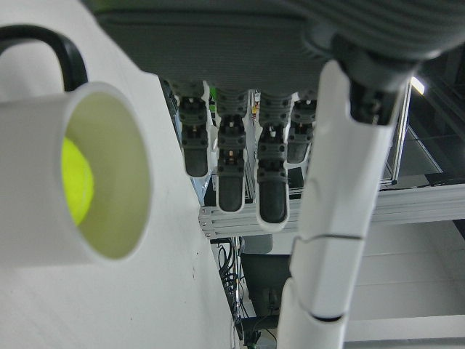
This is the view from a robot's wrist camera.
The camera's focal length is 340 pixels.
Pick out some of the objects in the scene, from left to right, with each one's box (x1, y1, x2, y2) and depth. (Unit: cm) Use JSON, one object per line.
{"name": "white mug", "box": [0, 81, 152, 266], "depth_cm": 12.9}
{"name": "yellow tennis ball", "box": [62, 137, 94, 225], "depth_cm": 16.0}

